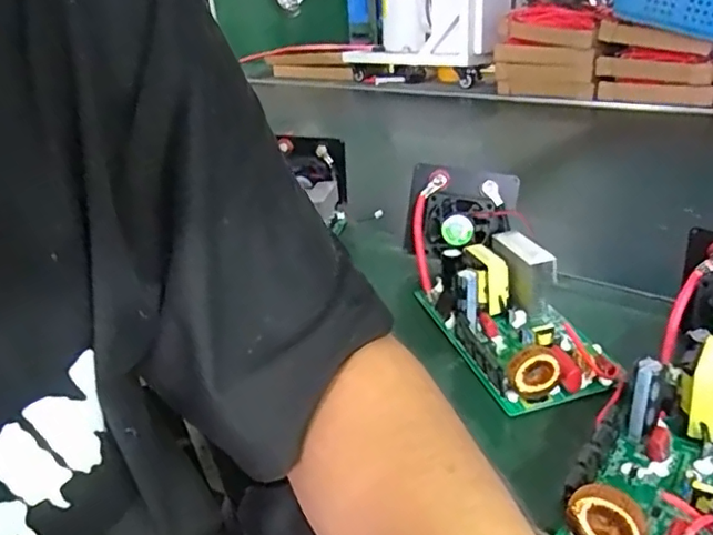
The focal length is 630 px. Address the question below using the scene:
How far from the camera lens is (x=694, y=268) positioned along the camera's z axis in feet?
1.451

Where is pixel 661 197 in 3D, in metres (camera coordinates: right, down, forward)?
(0.650, -0.150, 1.324)

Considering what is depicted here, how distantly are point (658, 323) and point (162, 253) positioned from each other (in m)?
0.408

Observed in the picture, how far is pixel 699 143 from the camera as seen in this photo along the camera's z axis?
49.38 inches

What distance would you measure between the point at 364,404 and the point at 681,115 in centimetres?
123.8

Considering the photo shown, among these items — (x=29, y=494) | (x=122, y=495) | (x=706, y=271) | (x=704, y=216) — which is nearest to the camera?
(x=29, y=494)

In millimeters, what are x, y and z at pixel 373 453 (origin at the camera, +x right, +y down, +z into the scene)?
(7, 74, 251)

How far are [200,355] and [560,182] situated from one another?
1.342m

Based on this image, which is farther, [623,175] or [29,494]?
[623,175]

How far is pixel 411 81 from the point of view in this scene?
1.727 meters

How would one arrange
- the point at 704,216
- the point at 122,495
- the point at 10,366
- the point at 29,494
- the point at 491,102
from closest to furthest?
1. the point at 10,366
2. the point at 29,494
3. the point at 122,495
4. the point at 704,216
5. the point at 491,102

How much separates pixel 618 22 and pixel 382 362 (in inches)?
47.93

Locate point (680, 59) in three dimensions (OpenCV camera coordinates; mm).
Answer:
(627, -403, 1202)

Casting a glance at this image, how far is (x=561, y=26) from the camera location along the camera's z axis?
1.368 meters

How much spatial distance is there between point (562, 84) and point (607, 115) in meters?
0.118

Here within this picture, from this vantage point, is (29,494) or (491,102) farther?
(491,102)

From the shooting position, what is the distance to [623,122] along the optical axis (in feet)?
4.388

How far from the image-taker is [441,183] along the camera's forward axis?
58.1 centimetres

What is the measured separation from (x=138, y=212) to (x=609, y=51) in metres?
1.292

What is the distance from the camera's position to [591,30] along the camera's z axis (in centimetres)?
131.1

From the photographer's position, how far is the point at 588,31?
131.3 centimetres

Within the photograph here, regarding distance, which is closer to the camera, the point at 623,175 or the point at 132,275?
the point at 132,275

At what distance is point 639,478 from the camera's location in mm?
346
